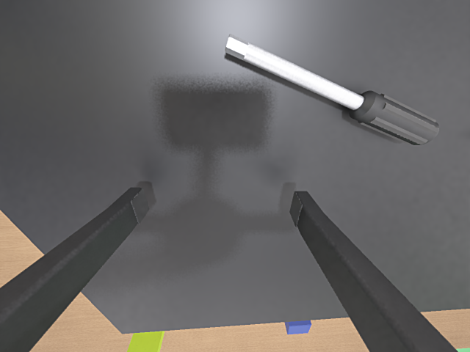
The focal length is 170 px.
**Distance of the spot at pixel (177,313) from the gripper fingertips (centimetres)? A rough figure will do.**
That's about 23 cm.

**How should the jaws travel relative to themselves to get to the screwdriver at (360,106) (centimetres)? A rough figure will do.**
About 8 cm right, 6 cm up and 1 cm forward.

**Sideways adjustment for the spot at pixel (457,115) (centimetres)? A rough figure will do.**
16 cm right.

